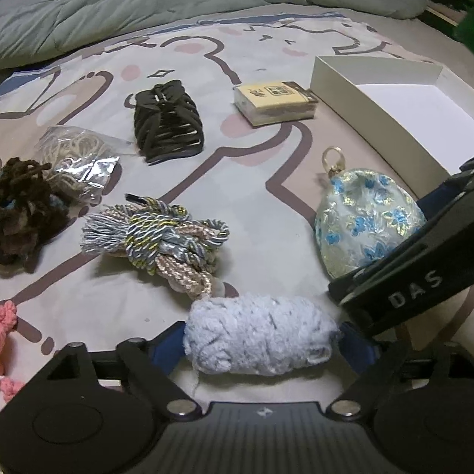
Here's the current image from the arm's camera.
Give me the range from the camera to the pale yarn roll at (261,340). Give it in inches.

The camera is 4.8 inches from the pale yarn roll at (261,340).

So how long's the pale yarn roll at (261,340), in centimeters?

Around 7.5 centimeters, longest side.

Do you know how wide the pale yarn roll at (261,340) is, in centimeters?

It measures about 4.0 centimeters.

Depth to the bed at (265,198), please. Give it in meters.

The depth is 0.212 meters.

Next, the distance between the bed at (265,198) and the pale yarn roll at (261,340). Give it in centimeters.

I get 12.3 centimeters.

